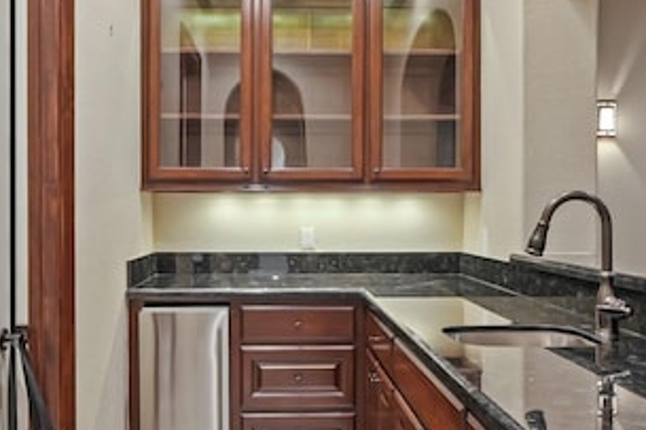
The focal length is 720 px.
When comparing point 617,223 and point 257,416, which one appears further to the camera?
point 617,223

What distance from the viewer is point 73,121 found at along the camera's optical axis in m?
2.17

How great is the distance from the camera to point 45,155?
6.63ft

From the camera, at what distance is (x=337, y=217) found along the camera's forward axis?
3.81 meters

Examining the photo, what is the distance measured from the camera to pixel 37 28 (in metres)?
2.01

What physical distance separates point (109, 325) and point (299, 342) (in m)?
0.86

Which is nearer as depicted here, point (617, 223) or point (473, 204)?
point (473, 204)

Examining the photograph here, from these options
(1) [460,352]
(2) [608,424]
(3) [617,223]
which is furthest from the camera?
(3) [617,223]

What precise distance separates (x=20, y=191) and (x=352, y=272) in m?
2.07

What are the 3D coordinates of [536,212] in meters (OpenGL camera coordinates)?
(0.84, 0.01, -2.86)

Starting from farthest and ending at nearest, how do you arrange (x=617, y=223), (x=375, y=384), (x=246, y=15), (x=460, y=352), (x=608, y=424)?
1. (x=617, y=223)
2. (x=246, y=15)
3. (x=375, y=384)
4. (x=460, y=352)
5. (x=608, y=424)

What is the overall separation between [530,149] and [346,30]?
114cm

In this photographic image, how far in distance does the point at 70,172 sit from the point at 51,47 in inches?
14.6

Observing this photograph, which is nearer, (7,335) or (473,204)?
(7,335)

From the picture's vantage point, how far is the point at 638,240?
16.7 feet

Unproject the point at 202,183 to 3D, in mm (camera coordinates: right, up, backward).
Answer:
(-580, 153, -3411)

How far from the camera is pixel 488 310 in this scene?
98.0 inches

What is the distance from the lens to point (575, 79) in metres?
2.89

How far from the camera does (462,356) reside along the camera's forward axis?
1688mm

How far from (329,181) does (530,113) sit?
3.34 ft

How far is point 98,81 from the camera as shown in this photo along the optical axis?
8.32ft

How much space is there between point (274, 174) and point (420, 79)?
0.86m

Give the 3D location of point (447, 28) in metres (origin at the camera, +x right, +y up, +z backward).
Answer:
(0.61, 0.91, -3.51)
